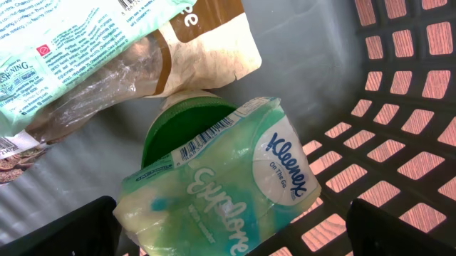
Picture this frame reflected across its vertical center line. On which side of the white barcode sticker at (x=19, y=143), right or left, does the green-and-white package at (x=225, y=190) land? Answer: left
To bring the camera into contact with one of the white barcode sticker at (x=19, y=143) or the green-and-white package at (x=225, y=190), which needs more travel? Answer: the white barcode sticker
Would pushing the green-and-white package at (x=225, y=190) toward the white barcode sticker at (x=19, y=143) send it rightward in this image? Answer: no
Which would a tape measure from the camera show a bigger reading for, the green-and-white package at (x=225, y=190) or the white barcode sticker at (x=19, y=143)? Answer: the white barcode sticker
